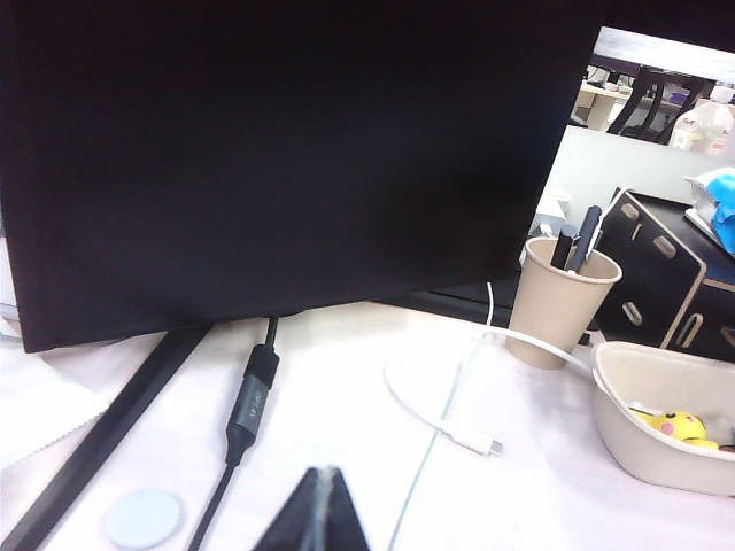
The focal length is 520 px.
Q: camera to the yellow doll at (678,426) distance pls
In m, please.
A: 0.359
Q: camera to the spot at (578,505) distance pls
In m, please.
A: 0.316
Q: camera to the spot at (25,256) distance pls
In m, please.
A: 0.256
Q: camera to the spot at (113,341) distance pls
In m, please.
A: 0.362
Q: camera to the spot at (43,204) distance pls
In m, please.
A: 0.249
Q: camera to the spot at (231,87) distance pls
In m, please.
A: 0.263
